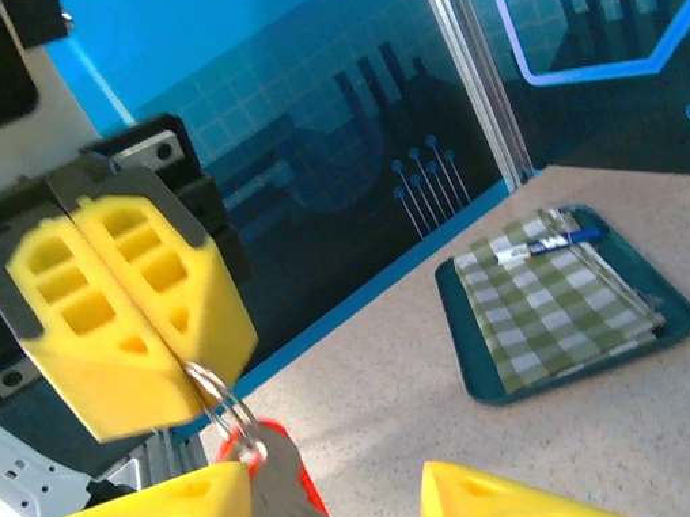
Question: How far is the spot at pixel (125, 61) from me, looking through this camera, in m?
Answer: I'd say 0.689 m.

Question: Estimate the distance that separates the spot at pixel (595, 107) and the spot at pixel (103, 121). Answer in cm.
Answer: Just about 66.5 cm.

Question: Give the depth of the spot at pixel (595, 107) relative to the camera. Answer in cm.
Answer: Estimated at 75.7 cm.

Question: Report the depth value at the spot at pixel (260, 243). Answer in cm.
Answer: Maybe 81.1 cm.

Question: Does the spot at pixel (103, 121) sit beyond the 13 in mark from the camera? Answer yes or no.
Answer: yes

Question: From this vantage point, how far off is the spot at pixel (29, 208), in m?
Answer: The depth is 0.152 m.

